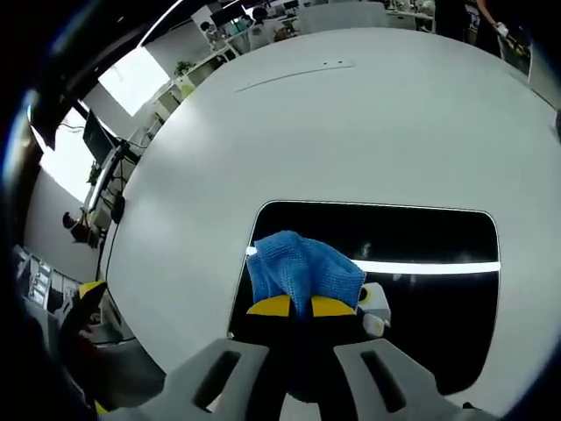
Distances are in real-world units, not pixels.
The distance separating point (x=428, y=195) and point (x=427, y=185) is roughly 11 mm.
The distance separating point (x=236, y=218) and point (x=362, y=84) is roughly 282 mm.
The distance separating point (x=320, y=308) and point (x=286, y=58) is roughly 608 mm.
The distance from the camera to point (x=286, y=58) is 408 mm.
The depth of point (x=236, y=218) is 195 mm.
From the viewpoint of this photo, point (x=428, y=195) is 133 mm away.
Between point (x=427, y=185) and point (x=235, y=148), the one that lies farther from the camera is point (x=235, y=148).
